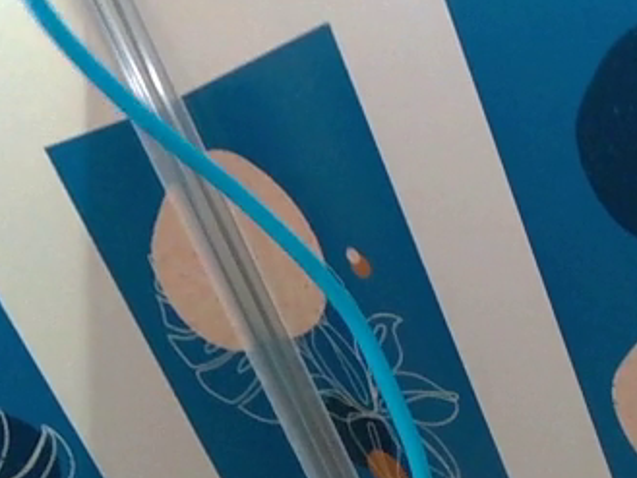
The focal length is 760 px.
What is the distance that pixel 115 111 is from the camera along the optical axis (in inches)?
33.61

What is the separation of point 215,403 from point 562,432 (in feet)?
1.31

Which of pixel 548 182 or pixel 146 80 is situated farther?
pixel 146 80

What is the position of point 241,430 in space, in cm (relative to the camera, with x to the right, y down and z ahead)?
(-8.8, 22.4, 89.2)

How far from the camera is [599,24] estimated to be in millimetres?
492

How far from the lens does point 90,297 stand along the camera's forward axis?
809mm

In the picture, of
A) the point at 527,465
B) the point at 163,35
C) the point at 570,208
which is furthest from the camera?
the point at 163,35

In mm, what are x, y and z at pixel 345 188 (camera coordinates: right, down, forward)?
(28, -47, 735)

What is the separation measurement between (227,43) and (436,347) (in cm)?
35.9

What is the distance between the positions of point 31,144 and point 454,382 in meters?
0.48

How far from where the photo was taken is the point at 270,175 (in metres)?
0.81

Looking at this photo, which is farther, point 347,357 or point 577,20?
point 347,357

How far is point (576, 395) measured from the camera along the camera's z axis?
63.4 cm

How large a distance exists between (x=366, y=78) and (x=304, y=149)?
0.396 feet

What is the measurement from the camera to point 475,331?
0.69 m

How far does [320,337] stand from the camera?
2.846ft

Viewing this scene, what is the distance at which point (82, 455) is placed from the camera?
2.563ft
